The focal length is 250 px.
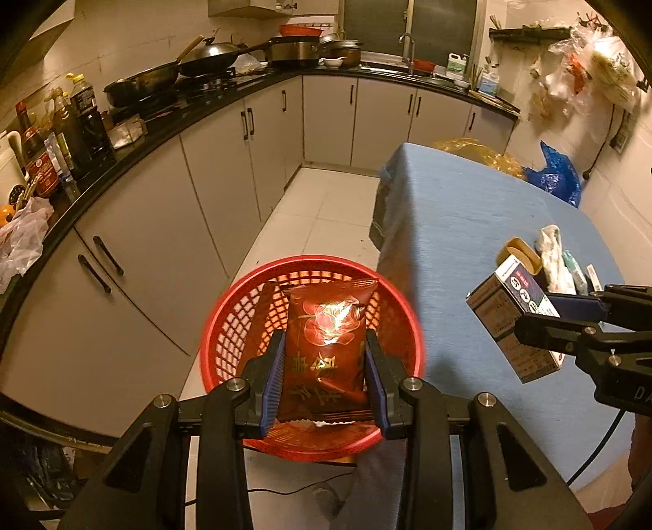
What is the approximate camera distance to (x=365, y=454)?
0.230m

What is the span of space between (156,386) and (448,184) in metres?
0.988

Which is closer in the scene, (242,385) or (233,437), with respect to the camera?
(233,437)

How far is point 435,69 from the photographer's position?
140.1 cm

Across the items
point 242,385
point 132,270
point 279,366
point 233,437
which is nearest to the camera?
point 233,437

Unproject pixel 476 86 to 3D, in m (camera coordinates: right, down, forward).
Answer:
(1.188, -1.439, 1.282)

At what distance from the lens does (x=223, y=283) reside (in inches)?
40.70

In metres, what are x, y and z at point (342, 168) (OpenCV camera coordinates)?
(0.132, -0.766, 1.766)

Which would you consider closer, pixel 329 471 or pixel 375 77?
pixel 329 471

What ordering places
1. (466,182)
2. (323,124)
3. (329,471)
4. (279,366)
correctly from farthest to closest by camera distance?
1. (323,124)
2. (329,471)
3. (466,182)
4. (279,366)

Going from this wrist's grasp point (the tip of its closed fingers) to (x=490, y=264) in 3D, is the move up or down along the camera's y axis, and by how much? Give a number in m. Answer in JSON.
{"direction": "up", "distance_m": 0.044}

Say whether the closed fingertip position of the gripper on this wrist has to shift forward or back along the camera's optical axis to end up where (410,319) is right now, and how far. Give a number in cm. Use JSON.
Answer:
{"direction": "forward", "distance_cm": 9.9}

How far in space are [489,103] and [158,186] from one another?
68.93 inches

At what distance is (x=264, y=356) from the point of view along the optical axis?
3.81 inches

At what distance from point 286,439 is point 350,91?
170.1 centimetres

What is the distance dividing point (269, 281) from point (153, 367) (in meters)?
0.658

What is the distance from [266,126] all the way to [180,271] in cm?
80.1

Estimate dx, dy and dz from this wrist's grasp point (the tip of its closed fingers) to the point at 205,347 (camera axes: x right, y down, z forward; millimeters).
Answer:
(-111, 37, 77)

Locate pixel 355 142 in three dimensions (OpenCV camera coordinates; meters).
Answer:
(0.217, -0.891, 1.575)

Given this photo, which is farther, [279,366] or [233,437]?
[279,366]

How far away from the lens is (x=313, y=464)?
0.679 metres

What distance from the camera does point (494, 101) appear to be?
1.075 metres

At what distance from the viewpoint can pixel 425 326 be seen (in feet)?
0.767

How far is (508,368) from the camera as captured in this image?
7.93 inches

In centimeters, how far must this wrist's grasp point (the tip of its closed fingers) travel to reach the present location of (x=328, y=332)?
3.1

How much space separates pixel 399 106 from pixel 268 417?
1.704 meters

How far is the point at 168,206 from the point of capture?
0.594 m
